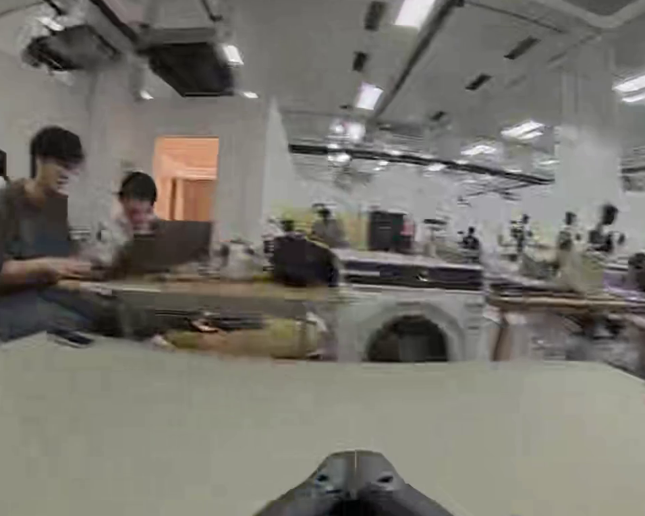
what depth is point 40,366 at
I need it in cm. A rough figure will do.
79 centimetres
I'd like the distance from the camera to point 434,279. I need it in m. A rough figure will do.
1.41 metres
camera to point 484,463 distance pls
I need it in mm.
555 millimetres
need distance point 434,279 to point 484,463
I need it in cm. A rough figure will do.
91 centimetres
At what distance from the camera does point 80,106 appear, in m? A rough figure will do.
5.06 metres
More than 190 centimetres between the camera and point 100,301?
no
